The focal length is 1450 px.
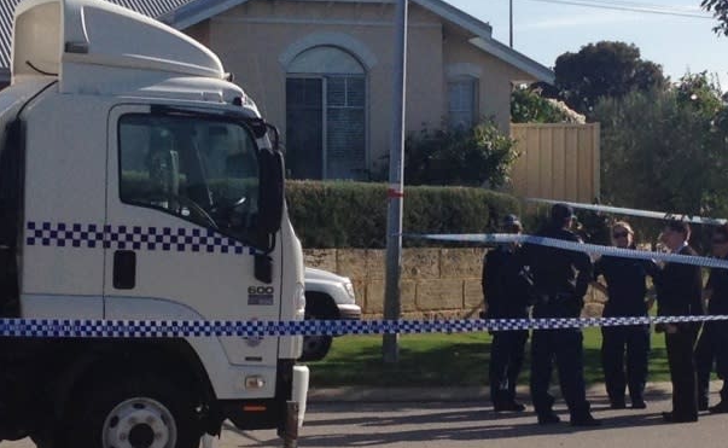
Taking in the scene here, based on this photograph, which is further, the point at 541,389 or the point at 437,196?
the point at 437,196

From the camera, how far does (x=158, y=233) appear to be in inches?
364

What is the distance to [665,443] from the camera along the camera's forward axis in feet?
41.0

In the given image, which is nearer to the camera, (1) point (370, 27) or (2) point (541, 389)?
(2) point (541, 389)

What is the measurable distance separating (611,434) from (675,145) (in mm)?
14233

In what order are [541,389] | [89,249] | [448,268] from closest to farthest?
[89,249], [541,389], [448,268]

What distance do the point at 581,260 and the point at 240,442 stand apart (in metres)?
3.53

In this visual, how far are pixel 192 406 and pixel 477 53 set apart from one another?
1759cm

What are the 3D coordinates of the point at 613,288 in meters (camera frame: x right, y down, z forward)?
(2.43, 0.62, 14.19)

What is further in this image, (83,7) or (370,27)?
(370,27)

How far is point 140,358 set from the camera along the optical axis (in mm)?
9420

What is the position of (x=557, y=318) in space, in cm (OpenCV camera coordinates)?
(174, 85, 1313)

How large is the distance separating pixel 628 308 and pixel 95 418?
649 cm

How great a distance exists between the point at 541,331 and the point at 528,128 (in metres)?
14.3

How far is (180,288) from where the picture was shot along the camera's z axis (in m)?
9.32

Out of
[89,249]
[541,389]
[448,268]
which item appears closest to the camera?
[89,249]

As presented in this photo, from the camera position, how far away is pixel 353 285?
2078cm

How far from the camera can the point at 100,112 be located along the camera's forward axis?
30.1ft

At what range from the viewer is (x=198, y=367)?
9.50 m

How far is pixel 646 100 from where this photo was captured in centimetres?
3164

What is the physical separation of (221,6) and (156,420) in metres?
15.4

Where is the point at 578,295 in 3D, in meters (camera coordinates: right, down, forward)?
(1.95, 0.65, 13.21)

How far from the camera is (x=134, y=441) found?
30.6 ft
